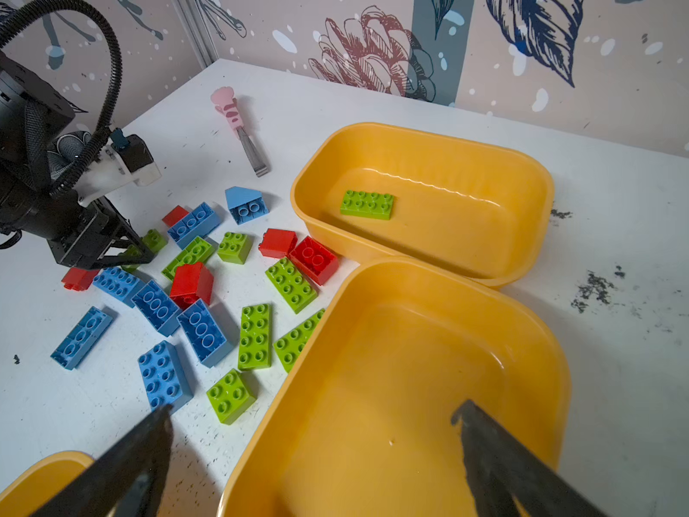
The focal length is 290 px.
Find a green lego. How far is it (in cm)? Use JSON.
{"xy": [231, 397], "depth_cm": 26.6}
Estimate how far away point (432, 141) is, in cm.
33.8
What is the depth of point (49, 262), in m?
0.439
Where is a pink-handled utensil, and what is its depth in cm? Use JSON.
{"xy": [222, 98], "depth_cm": 54.6}
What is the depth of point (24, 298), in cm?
40.8
